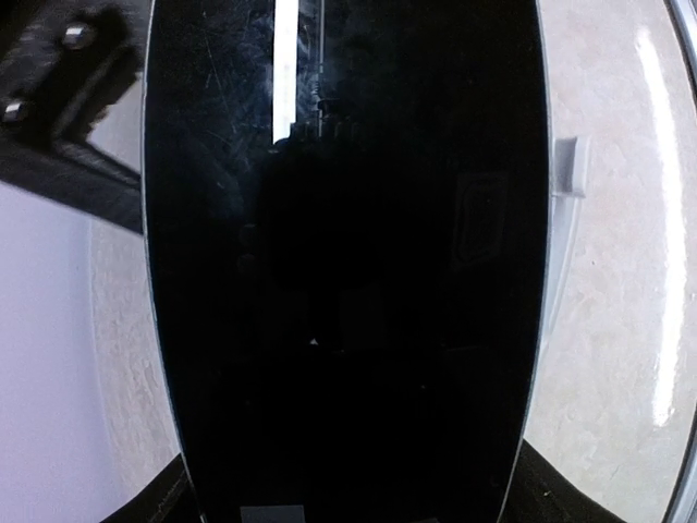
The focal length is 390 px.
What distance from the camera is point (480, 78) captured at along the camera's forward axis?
0.186ft

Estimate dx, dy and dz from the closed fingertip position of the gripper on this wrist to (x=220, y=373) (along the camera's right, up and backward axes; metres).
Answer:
(-0.024, 0.031, 0.032)

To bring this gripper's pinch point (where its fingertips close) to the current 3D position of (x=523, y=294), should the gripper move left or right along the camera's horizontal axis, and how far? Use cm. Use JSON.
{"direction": "right", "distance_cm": 2.9}

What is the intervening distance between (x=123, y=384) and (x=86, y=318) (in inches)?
6.35

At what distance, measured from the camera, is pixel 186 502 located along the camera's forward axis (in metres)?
0.068

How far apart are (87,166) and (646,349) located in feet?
0.791

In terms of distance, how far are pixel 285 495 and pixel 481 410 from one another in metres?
0.042

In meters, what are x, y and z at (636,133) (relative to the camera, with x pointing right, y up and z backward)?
(0.153, 0.069, -0.158)

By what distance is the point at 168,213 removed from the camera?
5.8cm

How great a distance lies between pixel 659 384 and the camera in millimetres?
152

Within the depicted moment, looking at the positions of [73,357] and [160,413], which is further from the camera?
[73,357]

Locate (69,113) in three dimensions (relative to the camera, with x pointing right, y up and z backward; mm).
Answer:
(-67, 35, -70)

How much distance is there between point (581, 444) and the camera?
174mm

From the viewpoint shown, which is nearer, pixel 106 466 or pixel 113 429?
pixel 113 429

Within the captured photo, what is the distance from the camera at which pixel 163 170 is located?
56mm

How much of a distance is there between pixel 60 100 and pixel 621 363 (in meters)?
0.250

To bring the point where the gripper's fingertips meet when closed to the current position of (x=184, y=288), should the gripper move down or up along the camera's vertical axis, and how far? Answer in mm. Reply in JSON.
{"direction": "up", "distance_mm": 46}

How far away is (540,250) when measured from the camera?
61mm

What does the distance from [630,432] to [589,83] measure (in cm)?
19.5

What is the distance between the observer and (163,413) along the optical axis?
15.54 inches

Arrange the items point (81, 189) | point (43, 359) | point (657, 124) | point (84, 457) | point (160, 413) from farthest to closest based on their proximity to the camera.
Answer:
point (84, 457), point (43, 359), point (160, 413), point (657, 124), point (81, 189)

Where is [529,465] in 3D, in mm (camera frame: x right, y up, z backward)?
(40, -45, -71)

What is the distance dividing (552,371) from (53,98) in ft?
0.777

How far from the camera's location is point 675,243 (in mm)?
149

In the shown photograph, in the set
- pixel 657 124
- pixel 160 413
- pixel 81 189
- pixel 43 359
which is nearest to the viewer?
pixel 81 189

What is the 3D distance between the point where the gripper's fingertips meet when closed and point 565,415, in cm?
15.2

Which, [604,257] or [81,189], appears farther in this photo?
[604,257]
